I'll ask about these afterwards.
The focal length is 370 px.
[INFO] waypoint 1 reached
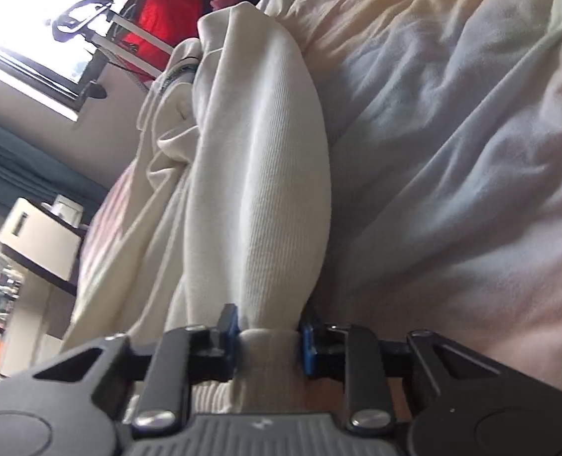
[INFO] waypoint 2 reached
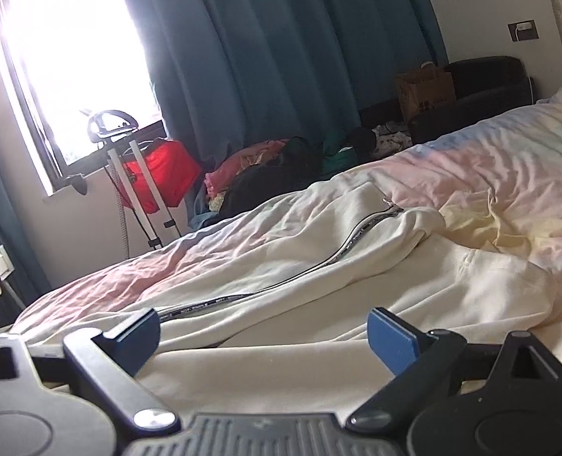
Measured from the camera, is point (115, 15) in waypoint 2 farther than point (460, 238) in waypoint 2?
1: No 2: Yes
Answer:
2
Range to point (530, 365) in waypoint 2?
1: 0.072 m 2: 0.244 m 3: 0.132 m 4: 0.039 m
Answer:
1
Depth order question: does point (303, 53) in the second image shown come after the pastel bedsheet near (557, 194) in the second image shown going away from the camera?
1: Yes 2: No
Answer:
1
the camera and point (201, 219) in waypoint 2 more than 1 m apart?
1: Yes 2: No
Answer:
1
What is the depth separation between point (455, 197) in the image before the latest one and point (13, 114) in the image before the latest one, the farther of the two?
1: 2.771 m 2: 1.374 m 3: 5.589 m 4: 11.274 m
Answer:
2
